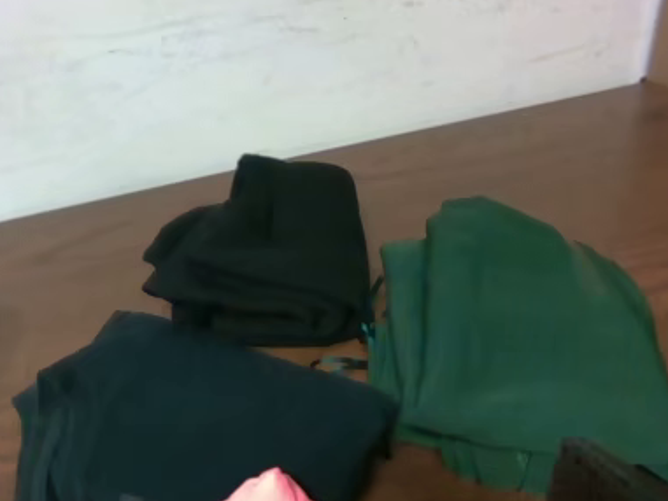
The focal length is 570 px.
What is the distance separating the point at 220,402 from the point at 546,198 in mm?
335

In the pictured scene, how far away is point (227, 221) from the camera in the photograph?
0.392m

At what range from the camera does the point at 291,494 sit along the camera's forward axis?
8.59 inches

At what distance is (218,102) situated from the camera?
0.587m

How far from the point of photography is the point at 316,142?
0.636 m

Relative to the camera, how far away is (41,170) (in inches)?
22.34

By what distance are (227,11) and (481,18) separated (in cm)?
26.6

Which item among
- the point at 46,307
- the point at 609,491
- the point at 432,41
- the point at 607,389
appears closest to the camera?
the point at 609,491

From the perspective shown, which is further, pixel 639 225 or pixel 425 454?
pixel 639 225

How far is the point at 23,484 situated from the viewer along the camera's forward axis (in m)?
0.276

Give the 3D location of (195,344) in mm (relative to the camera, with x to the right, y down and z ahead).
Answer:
(-80, 54, 319)

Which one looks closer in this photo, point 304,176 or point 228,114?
point 304,176

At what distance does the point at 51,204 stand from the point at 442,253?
46.0 centimetres

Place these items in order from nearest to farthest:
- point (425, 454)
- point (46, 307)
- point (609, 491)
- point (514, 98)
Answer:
point (609, 491) → point (425, 454) → point (46, 307) → point (514, 98)

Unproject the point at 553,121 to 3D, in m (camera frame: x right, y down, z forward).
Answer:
(0.226, -0.134, 0.629)

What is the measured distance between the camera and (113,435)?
28.0cm

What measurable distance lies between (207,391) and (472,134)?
0.442m

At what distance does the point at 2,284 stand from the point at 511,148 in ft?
1.619

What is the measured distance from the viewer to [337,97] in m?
0.618

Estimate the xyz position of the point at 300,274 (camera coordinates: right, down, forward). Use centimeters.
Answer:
(-2.1, 1.5, 34.6)

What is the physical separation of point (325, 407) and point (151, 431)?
9.0 centimetres

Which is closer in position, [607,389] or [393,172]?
[607,389]

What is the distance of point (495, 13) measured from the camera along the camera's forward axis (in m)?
0.623
